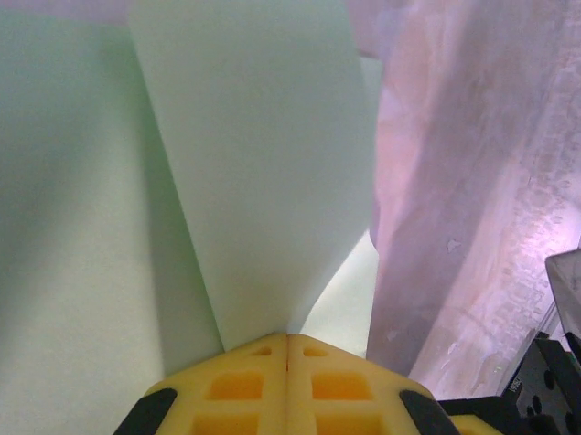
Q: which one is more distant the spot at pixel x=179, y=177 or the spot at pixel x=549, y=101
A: the spot at pixel x=549, y=101
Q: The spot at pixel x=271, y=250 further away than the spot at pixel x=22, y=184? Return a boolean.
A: true
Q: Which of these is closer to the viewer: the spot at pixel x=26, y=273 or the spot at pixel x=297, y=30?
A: the spot at pixel x=26, y=273
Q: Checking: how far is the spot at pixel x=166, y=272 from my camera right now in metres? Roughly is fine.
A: about 0.07 meters
